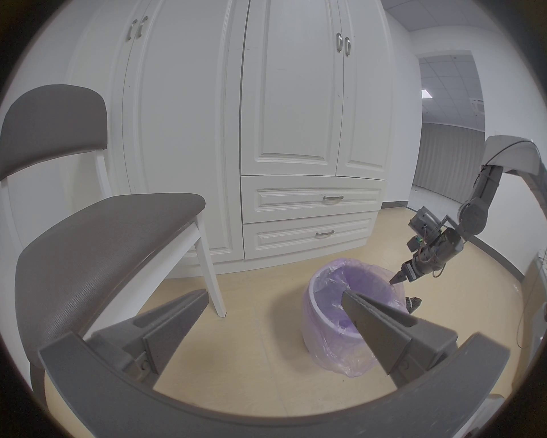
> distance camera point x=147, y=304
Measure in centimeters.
It's about 44.5 cm away.
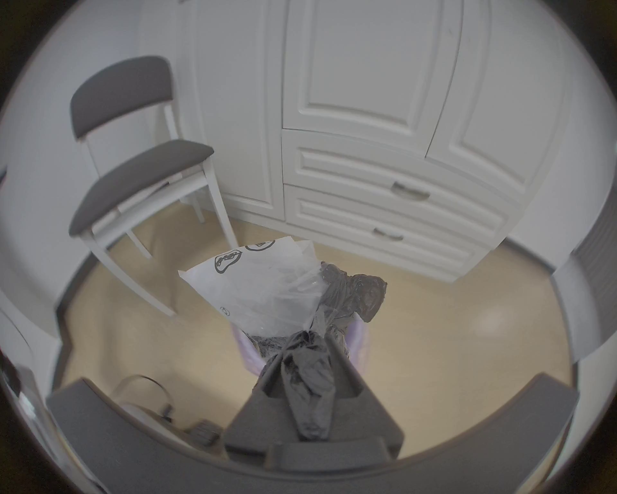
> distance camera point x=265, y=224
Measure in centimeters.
It's about 75.9 cm away.
